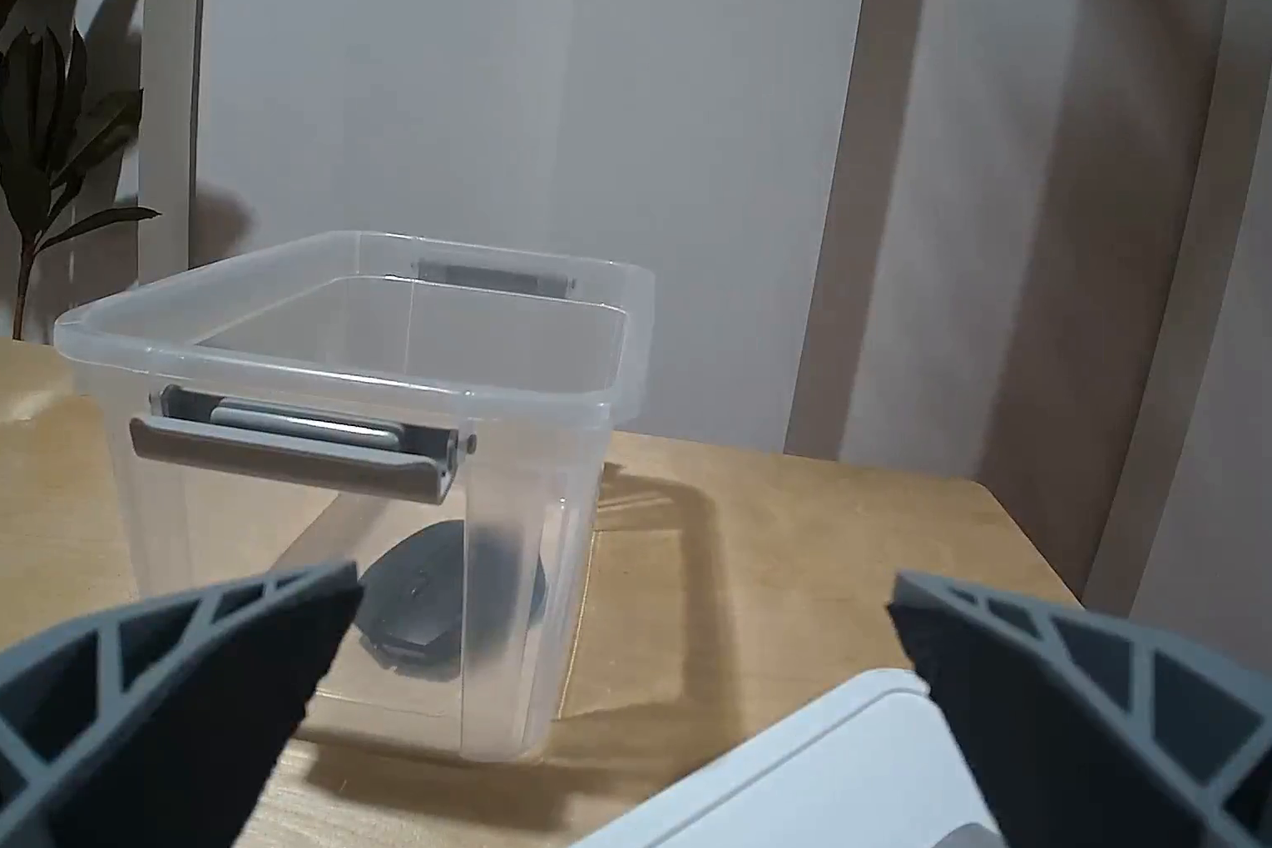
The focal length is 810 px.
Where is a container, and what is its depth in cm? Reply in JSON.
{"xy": [403, 404], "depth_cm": 23.7}
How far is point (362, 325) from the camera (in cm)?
48.9
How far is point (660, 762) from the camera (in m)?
0.323
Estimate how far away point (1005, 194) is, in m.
1.626
